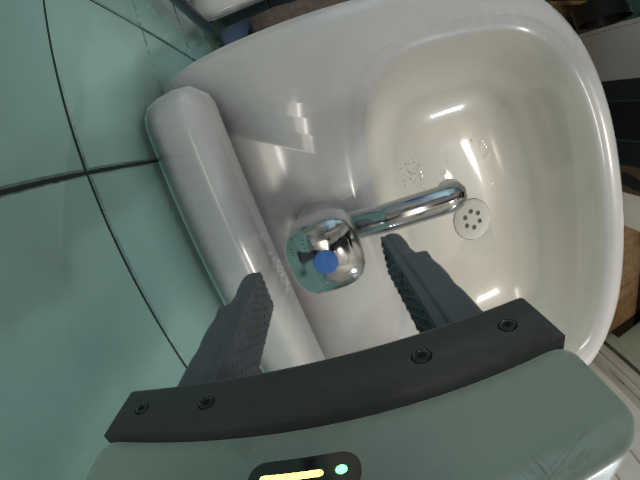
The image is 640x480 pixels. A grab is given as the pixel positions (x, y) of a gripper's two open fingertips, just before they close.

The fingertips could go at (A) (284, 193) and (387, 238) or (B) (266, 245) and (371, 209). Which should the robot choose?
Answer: B

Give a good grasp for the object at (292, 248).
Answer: [[278, 261], [372, 228]]

